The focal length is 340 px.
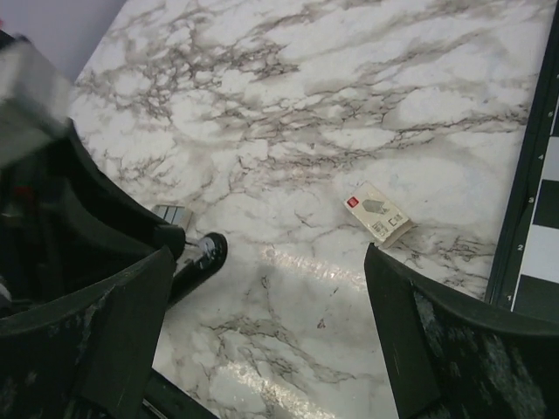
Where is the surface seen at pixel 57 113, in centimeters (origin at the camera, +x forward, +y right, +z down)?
(14.3, -9.5, -4.2)

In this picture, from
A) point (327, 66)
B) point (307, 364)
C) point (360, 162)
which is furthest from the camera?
point (327, 66)

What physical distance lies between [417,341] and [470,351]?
2.7cm

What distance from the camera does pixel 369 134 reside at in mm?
342

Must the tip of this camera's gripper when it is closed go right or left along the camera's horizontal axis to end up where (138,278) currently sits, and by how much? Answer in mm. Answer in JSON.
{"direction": "left", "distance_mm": 41}

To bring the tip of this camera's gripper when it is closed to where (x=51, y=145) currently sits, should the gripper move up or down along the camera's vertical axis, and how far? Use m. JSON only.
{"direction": "up", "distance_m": 0.055}

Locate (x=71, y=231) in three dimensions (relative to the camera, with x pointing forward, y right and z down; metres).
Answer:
(0.187, -0.116, 0.011)

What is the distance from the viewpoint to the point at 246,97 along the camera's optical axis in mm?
448

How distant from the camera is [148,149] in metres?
0.50

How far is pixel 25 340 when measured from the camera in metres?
0.06

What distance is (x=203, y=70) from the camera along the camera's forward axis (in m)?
0.52

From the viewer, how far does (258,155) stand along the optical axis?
1.303 feet

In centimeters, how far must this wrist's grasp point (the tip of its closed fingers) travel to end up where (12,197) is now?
12.7

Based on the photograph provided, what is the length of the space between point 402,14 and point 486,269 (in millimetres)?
299

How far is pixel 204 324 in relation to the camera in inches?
13.39

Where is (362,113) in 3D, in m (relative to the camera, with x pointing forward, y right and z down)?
(0.355, 0.084, -0.101)

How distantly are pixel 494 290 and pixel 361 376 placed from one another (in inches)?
4.52

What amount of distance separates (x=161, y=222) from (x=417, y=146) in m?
0.23

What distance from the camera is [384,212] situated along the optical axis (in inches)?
11.23

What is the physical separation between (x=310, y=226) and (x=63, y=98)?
0.753ft

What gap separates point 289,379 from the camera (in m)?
0.28

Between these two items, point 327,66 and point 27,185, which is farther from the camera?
point 327,66

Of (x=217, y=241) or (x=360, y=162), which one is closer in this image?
(x=217, y=241)

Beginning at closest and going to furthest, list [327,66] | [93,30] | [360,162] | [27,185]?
[27,185] → [360,162] → [327,66] → [93,30]

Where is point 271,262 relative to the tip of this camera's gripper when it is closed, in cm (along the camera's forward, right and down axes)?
(18.6, -0.4, 3.0)

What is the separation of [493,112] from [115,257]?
32.2 cm

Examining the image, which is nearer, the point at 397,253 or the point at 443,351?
the point at 443,351
